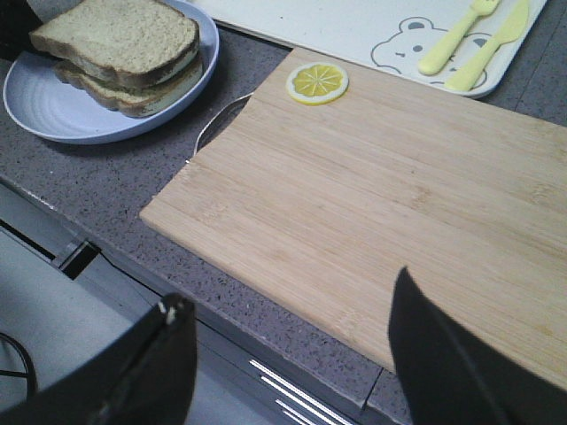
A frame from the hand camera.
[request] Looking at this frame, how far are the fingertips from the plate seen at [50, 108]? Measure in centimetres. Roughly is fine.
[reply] 44 cm
